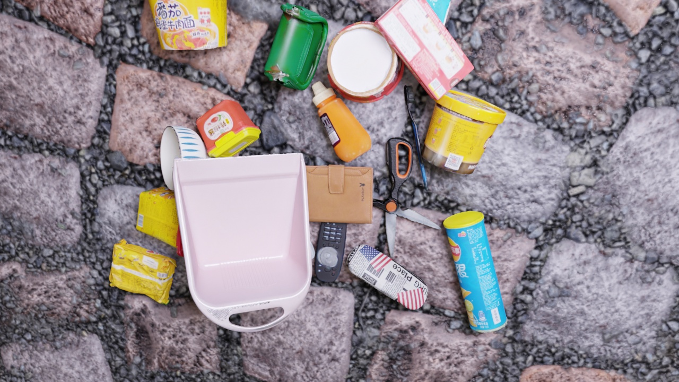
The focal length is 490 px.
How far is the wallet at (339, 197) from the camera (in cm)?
87.7
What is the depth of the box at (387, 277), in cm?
89.6
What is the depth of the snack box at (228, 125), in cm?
86.8
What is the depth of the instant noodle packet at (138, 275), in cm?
96.4
